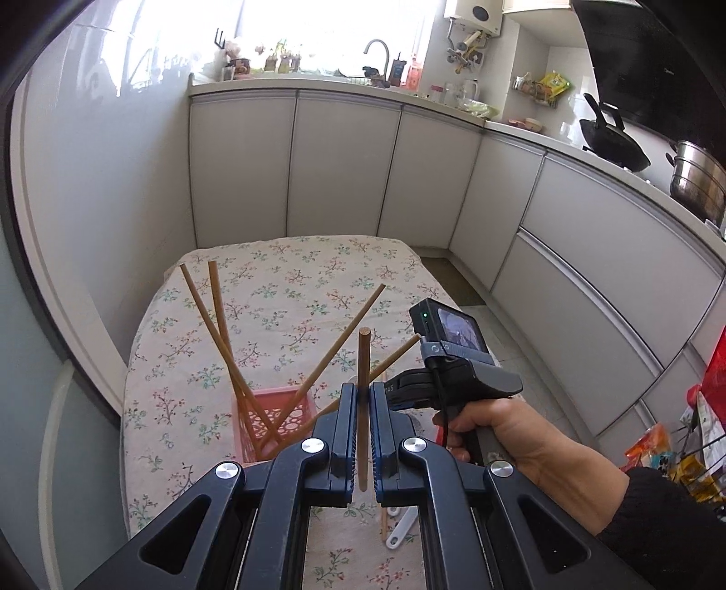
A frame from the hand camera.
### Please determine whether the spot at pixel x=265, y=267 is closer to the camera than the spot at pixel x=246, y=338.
No.

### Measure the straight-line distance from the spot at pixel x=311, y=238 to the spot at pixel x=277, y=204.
~47.5 centimeters

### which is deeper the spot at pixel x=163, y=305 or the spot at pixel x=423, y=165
That would be the spot at pixel x=423, y=165.

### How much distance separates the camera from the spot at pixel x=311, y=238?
The spot at pixel x=311, y=238 sits about 68.1 centimeters away.

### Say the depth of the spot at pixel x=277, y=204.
Approximately 102.0 centimeters.

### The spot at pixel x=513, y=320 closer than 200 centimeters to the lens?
Yes.

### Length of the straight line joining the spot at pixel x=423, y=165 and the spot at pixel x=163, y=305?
Just about 108.6 centimeters.

